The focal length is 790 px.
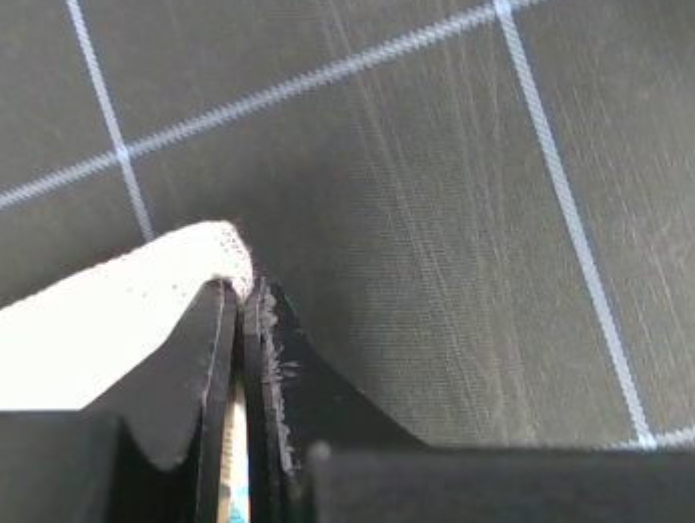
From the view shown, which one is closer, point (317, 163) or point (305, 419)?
point (305, 419)

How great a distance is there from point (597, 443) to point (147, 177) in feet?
0.431

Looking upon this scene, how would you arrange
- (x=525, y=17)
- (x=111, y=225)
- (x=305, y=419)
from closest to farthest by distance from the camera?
(x=305, y=419)
(x=525, y=17)
(x=111, y=225)

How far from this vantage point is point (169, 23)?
20.0cm

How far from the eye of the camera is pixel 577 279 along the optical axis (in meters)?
0.193

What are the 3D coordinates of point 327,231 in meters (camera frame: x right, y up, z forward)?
(-0.005, 0.008, 0.201)

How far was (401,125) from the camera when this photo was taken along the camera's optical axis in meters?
0.194

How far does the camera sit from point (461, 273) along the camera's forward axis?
7.76 inches

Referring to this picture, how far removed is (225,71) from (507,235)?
0.082 m

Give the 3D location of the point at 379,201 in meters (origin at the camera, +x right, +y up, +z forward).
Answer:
(0.008, 0.015, 0.198)

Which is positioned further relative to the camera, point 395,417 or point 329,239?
point 329,239

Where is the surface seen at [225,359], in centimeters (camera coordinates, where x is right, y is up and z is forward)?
(-1.7, -1.3, 10.7)

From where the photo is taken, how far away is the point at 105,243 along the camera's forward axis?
21.2 cm

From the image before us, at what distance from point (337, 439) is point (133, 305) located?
0.135 m

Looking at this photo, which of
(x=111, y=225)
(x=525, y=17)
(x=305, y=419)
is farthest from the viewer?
(x=111, y=225)

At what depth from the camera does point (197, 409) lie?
0.086 meters

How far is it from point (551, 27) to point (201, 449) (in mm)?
142

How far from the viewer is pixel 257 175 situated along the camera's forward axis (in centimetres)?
20.2

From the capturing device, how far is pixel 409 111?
19.3 cm

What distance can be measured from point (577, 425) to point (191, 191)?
11.3 centimetres

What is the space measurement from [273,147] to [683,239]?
0.099 m

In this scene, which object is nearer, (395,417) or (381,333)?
(395,417)

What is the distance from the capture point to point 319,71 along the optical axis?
0.196 metres
